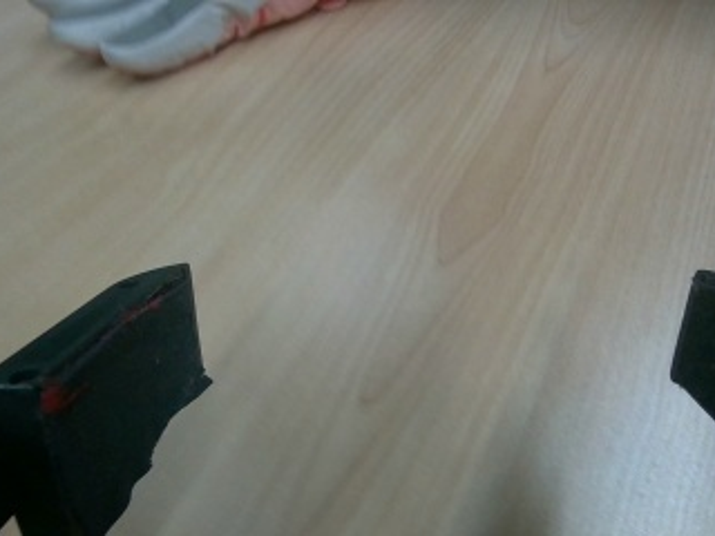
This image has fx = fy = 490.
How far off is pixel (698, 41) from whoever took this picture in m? 0.24 m.
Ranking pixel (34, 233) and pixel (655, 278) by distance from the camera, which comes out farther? Pixel (34, 233).
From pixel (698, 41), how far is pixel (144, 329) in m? 0.29 m.
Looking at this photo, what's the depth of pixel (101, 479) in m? 0.07 m.
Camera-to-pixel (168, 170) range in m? 0.23 m.
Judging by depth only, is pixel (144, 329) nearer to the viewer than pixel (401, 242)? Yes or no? Yes.
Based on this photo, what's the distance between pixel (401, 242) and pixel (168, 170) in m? 0.11 m.
